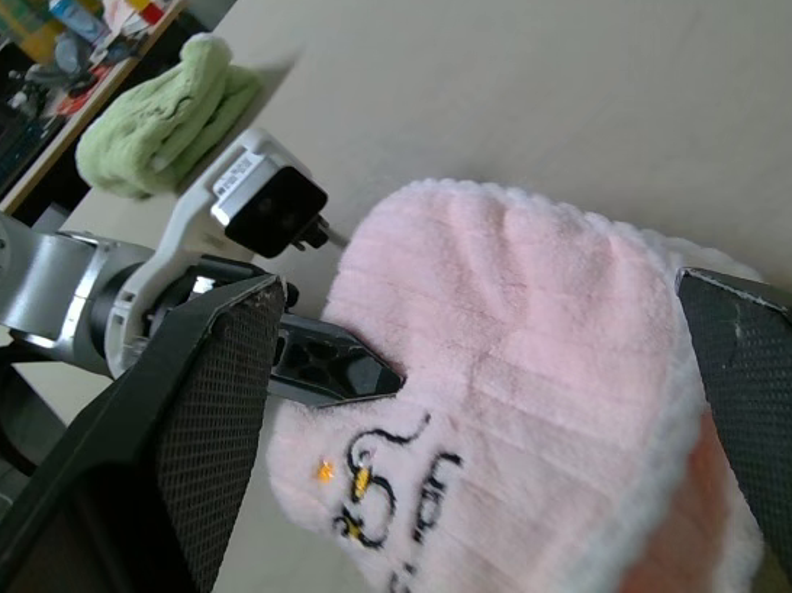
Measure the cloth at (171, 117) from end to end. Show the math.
True size ≈ 16.7 cm
Opposite edges: (102, 188), (230, 59)
Size in the image = sqrt((230 - 102)^2 + (188 - 59)^2) = 182 px
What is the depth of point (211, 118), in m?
0.506
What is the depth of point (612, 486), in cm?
12.3
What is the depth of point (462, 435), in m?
0.154
